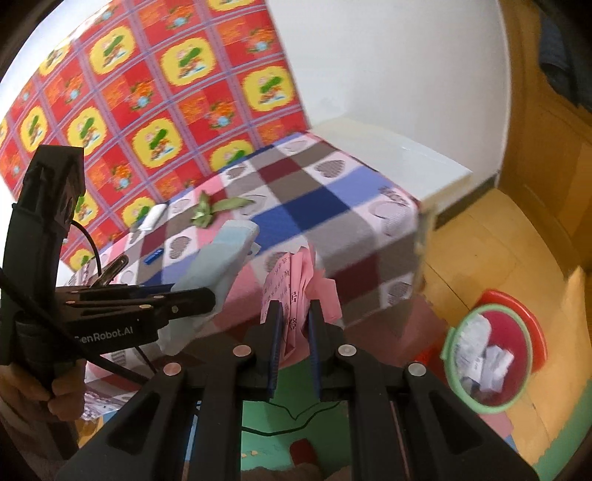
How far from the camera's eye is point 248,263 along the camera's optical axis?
0.909ft

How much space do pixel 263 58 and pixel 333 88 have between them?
201 mm

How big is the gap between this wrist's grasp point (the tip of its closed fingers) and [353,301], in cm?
22.0

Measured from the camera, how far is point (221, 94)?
411 millimetres

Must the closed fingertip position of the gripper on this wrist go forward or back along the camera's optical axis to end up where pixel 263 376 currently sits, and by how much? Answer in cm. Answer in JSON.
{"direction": "back", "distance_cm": 6.1}

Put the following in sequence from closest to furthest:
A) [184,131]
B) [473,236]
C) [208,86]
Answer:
1. [208,86]
2. [184,131]
3. [473,236]

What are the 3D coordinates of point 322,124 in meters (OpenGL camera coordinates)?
(0.068, 0.322, -0.531)

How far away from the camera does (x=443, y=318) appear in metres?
0.808

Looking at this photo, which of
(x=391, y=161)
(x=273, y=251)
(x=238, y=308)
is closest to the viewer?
(x=238, y=308)

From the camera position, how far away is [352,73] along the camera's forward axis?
18.53 inches

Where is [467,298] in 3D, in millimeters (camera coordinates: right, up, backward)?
(791, -231, -814)

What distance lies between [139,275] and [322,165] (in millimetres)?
388

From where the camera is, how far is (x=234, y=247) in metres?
0.165

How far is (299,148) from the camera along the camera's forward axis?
45.9 centimetres

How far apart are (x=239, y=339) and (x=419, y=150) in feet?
1.401

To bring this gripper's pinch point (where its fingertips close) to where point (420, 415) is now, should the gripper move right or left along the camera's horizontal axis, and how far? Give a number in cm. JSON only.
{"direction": "right", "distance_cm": 3.4}

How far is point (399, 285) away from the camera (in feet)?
1.114

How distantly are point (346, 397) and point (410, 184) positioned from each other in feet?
1.001

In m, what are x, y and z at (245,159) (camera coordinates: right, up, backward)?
(-0.122, 0.212, -0.507)

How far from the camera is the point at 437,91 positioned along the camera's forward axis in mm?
570

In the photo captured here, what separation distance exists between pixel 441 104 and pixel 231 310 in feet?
3.164

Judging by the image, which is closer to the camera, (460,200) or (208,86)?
(208,86)

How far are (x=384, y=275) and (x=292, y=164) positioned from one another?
0.880 ft

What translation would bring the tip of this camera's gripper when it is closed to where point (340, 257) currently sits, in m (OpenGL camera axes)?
(0.050, 0.026, -0.131)

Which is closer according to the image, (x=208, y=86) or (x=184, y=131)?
(x=208, y=86)

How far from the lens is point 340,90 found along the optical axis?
0.499 meters
